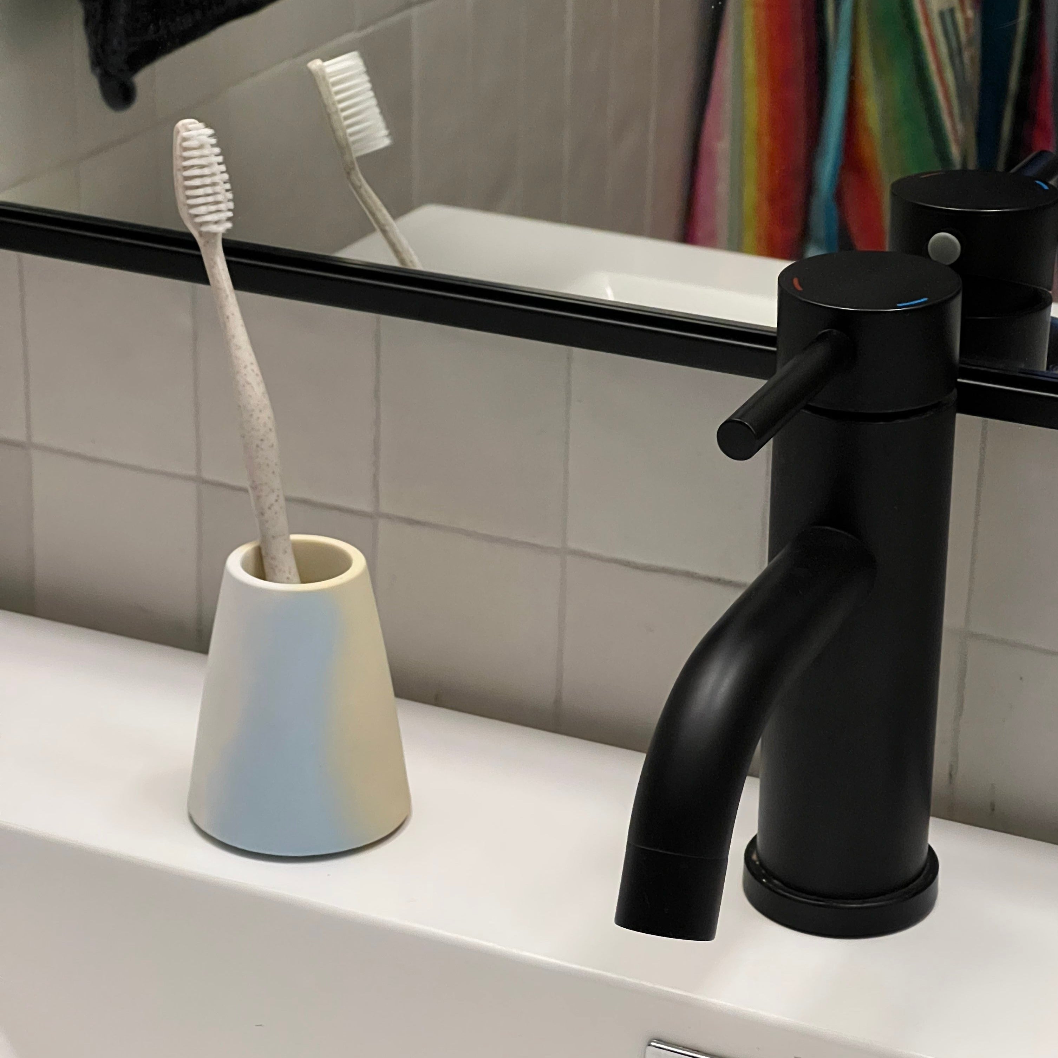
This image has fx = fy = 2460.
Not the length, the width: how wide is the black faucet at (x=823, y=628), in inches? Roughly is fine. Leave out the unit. 2
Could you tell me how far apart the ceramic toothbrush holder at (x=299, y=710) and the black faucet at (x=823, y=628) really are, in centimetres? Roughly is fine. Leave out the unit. 16
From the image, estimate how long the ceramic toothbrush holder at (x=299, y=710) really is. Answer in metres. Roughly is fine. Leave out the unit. 0.09
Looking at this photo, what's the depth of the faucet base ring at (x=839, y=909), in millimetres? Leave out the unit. 696
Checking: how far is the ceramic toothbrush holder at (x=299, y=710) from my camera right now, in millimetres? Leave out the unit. 708
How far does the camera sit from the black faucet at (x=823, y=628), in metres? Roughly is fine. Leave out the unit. 0.63
